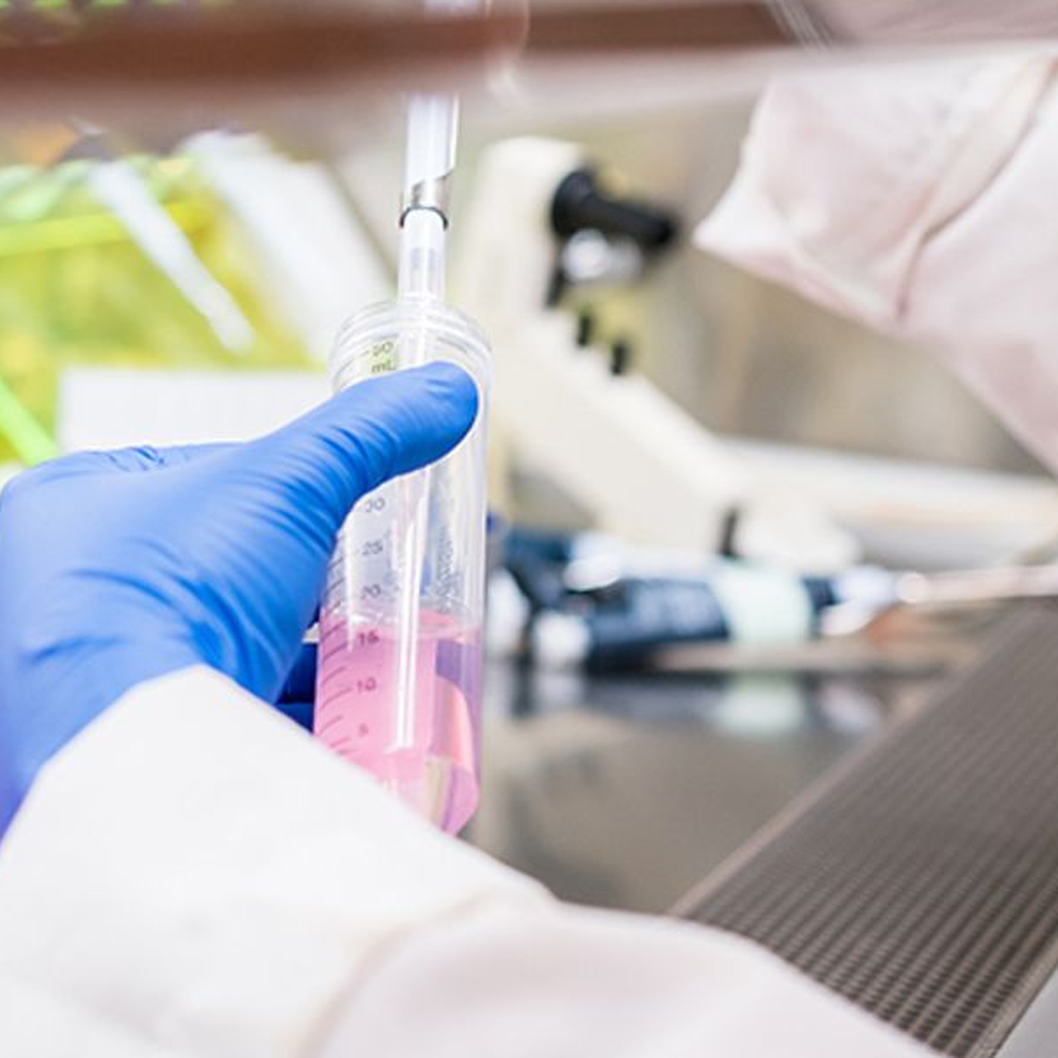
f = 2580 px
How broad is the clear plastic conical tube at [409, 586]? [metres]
Something like 0.033 m.
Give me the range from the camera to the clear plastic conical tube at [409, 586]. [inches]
Approximately 21.2 in.
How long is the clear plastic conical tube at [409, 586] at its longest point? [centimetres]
My estimate is 10.6 cm.
